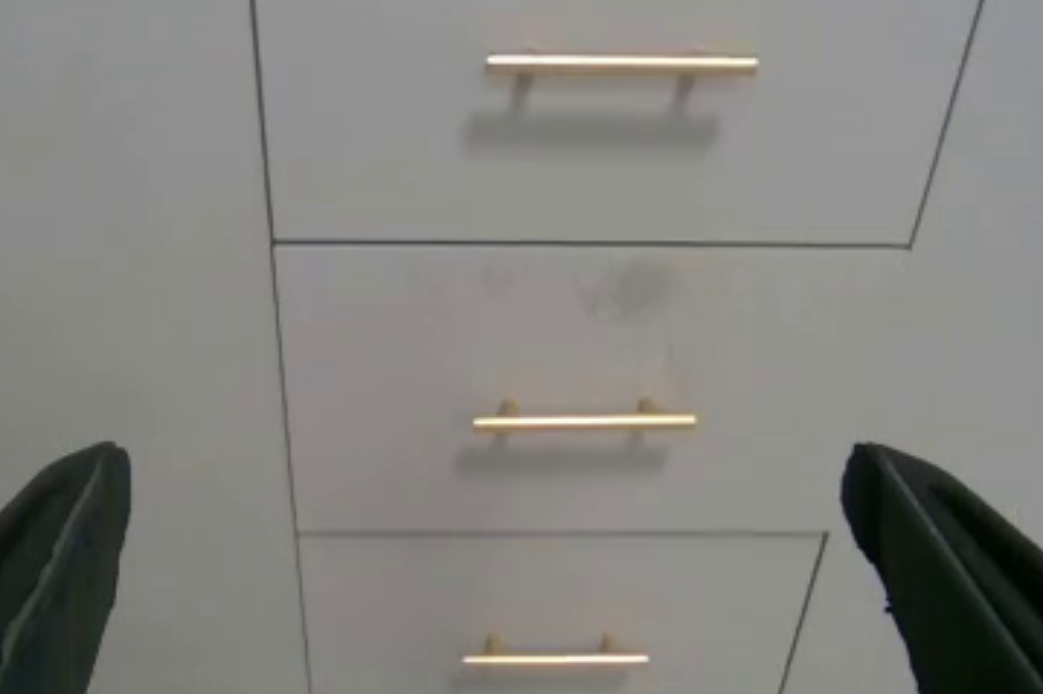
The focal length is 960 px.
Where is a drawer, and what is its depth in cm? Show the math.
Position in the image: (431, 149)
Opposite edges: (265, 107), (945, 107)
Size in pixels = 945 - 265 = 680 px
True size ≈ 39.0 cm
Distance = focal length * true size / size in pixels = 960 * 39.0 / 680 = 55.1 cm
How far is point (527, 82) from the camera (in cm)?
53.5
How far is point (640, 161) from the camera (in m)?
0.560
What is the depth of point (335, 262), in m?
0.597
